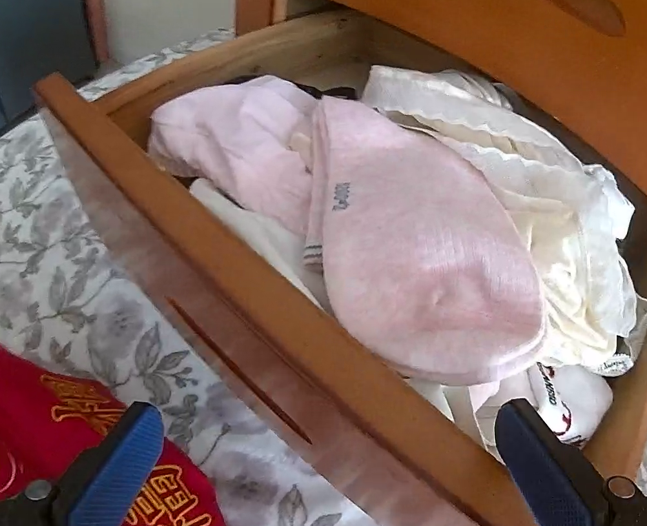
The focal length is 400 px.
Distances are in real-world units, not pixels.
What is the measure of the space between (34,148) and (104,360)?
1.353ft

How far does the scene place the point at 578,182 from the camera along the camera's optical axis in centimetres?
15.6

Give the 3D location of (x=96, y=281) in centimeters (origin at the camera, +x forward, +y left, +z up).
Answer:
(39.4, 25.5, -1.7)

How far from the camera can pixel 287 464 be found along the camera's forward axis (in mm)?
318

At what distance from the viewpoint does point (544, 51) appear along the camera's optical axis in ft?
0.588

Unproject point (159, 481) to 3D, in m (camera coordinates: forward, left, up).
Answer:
(0.207, 0.104, -0.136)

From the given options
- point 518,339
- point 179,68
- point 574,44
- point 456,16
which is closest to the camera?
point 518,339

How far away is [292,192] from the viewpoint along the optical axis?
0.619 ft

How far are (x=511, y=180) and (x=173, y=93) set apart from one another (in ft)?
0.736

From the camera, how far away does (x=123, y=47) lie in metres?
1.283

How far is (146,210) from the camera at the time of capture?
0.131m

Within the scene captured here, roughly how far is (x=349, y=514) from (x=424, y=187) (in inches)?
11.15

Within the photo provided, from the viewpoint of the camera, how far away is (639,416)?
0.453 ft

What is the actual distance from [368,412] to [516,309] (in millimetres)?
68

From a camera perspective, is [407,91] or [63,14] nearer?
[407,91]

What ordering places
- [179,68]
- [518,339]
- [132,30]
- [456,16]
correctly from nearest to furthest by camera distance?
[518,339] → [456,16] → [179,68] → [132,30]

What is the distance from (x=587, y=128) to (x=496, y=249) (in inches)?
4.92

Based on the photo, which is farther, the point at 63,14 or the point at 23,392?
the point at 63,14

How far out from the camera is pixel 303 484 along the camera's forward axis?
0.309 metres

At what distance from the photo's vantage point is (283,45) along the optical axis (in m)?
0.303

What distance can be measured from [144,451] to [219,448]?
0.848 feet

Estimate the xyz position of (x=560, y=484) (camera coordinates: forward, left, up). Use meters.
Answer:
(0.067, -0.054, -0.049)

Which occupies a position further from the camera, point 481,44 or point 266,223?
point 481,44
